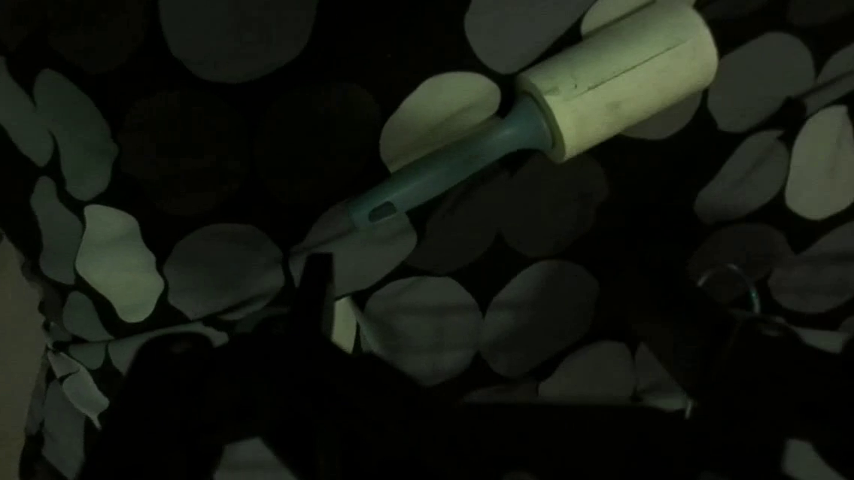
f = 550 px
### need width of the white cylindrical paper lint roller
approximately 6.0 centimetres

### How long is the white cylindrical paper lint roller from one end to the other?
approximately 10.7 centimetres

### What's the distance between the white cylindrical paper lint roller seen at (641,65) and the grey-blue handle seen at (437,172)?
approximately 13.3 centimetres

